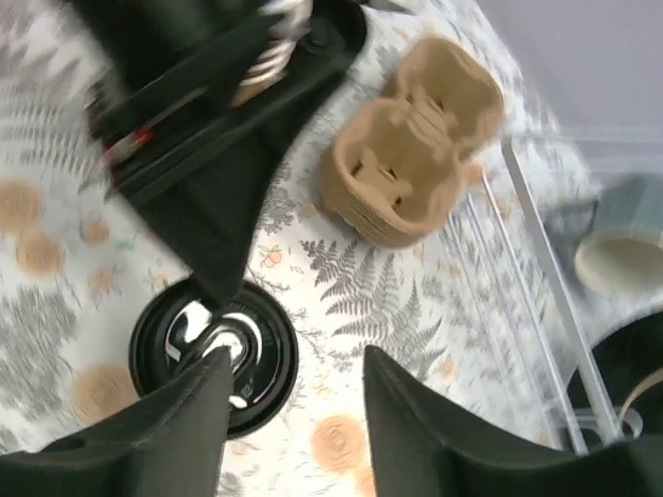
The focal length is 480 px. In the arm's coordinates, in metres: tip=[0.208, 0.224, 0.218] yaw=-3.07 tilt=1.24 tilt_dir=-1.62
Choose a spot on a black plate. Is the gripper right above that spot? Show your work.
Black plate: at (267, 390)
Spot straight below the gripper: (233, 399)
Offset right in the image ≈ 0.017 m
Offset up in the image ≈ 0.006 m
Image right, in the arm's axes = (cos(yaw), sin(yaw)) = (cos(-3.07), sin(-3.07)) = (-0.997, -0.072)
Image up, in the arm's axes = (-sin(yaw), cos(yaw)) = (0.072, -0.997)
Move = offset right × image right + offset up × image up = 0.017 × (-0.997, -0.072) + 0.006 × (0.072, -0.997) = (-0.017, -0.007) m
Goal = tip + move = (0.208, 0.224) + (-0.017, -0.007) = (0.191, 0.217) m
Length of the move = √((-0.017)² + (-0.007)²) = 0.018 m
Lined up (within 0.02 m)? 0.018 < 0.02, so yes
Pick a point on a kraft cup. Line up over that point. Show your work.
Kraft cup: at (630, 253)
Spot straight below the gripper: (233, 399)
Offset right in the image ≈ 0.368 m
Offset up in the image ≈ 0.153 m
Image right, in the arm's axes = (cos(yaw), sin(yaw)) = (cos(-3.07), sin(-3.07)) = (-0.997, -0.072)
Image up, in the arm's axes = (-sin(yaw), cos(yaw)) = (0.072, -0.997)
Move = offset right × image right + offset up × image up = 0.368 × (-0.997, -0.072) + 0.153 × (0.072, -0.997) = (-0.356, -0.179) m
Goal = tip + move = (0.208, 0.224) + (-0.356, -0.179) = (-0.148, 0.045) m
Length of the move = √((-0.356)² + (-0.179)²) = 0.398 m
Lined up before the move (within 0.02 m)? 0.398 ≥ 0.02, so no
